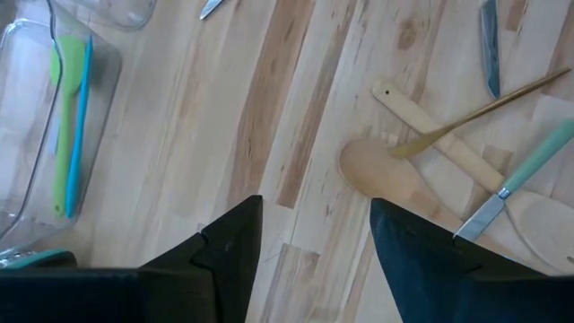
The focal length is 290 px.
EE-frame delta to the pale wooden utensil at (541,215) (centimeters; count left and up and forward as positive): [-26.4, -10.5, 18.0]
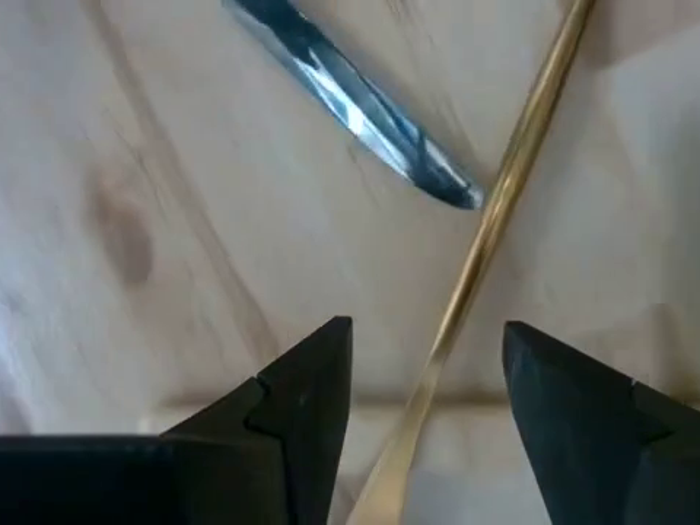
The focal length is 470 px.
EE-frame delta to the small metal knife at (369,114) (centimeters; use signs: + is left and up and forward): [1.5, 5.0, 5.4]
